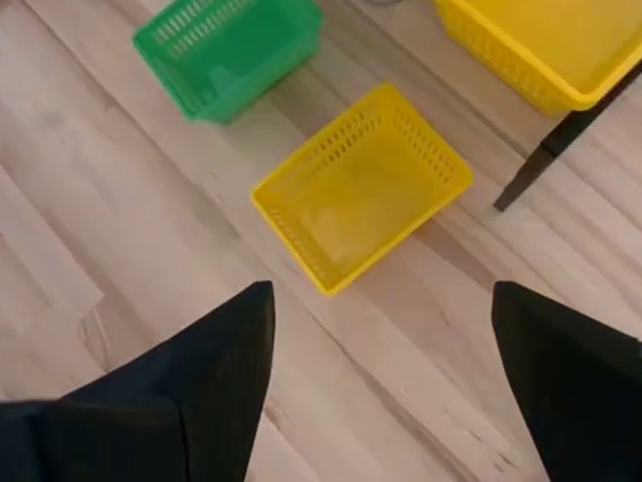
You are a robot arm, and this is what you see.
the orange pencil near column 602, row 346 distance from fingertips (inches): No orange pencil visible.
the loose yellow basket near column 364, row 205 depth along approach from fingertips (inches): 13.0
